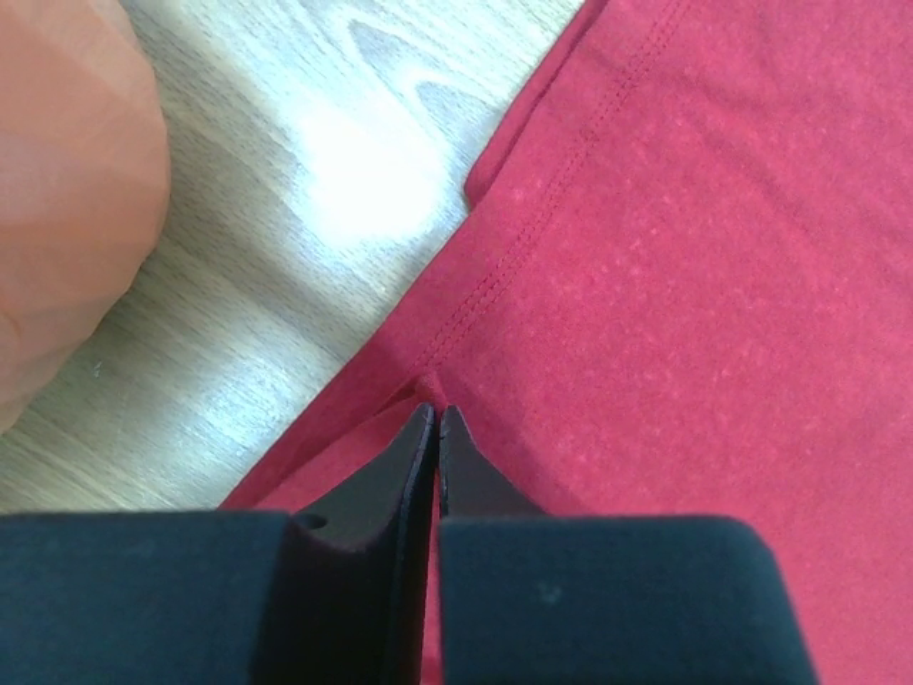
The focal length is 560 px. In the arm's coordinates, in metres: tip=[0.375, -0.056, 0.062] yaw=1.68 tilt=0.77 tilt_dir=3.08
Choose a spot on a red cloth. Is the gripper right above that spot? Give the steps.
Red cloth: pixel (661, 317)
Going straight down, the gripper lands at: (421, 389)
Gap right in the image ≈ 0.089 m
Gap up in the image ≈ 0.023 m
Image right, in the arm's axes = (cos(yaw), sin(yaw)) = (cos(1.68), sin(1.68)) = (-0.109, 0.994)
Image up, in the arm's axes = (-sin(yaw), cos(yaw)) = (-0.994, -0.109)
Move = gap right × image right + gap up × image up = 0.089 × (-0.109, 0.994) + 0.023 × (-0.994, -0.109) = (-0.033, 0.086) m
New position = tip + move = (0.375, -0.056) + (-0.033, 0.086) = (0.342, 0.030) m
Length of the move = √((-0.033)² + 0.086²) = 0.092 m
Lined up (within 0.02 m)? 0.092 ≥ 0.02, so no
